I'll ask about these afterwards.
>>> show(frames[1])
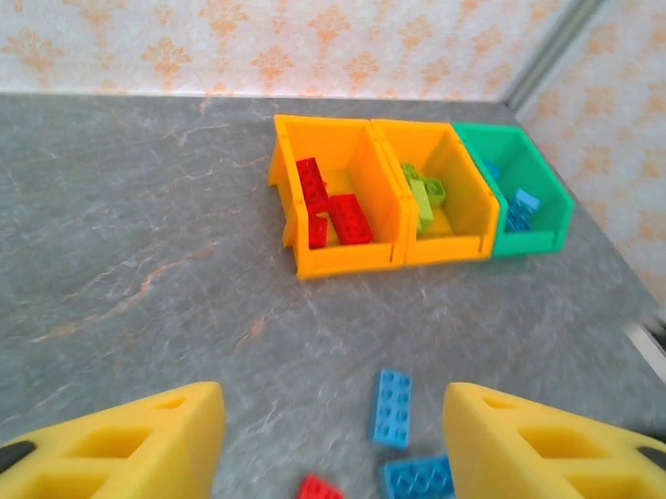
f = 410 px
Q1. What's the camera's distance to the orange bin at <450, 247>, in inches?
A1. about 18.4 inches

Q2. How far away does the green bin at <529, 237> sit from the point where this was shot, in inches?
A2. about 20.0 inches

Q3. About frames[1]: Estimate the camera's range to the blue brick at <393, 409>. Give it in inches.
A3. about 14.5 inches

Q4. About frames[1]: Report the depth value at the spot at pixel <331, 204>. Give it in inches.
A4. about 18.7 inches

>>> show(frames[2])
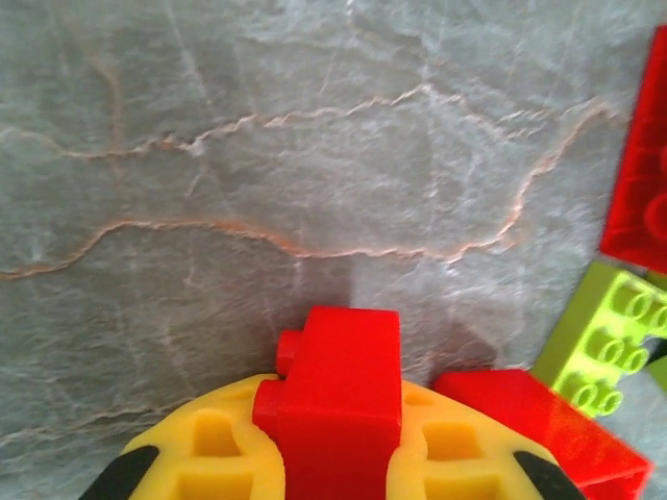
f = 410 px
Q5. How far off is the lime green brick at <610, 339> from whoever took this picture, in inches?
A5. about 4.9 inches

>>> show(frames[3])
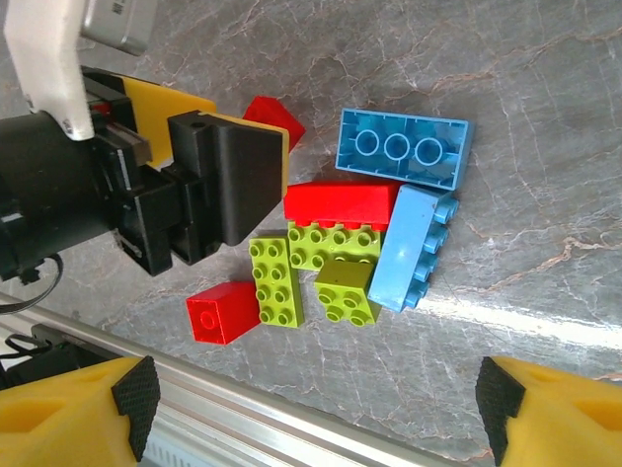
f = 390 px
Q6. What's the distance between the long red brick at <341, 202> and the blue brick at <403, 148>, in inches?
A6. about 1.6 inches

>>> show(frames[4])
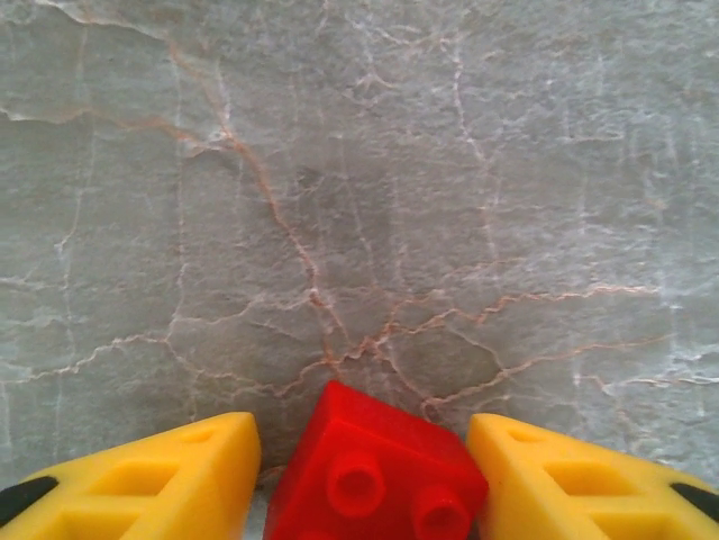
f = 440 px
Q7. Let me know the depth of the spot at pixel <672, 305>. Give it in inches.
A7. about 3.8 inches

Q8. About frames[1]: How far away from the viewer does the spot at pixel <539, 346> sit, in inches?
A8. about 18.7 inches

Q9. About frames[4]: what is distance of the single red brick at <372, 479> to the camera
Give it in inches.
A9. about 2.8 inches

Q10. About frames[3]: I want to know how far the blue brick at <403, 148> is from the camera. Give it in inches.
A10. about 7.7 inches

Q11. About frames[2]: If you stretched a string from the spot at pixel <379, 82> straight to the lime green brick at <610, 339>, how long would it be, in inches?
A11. about 4.1 inches

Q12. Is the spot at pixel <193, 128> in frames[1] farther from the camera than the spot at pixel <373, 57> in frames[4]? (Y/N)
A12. Y

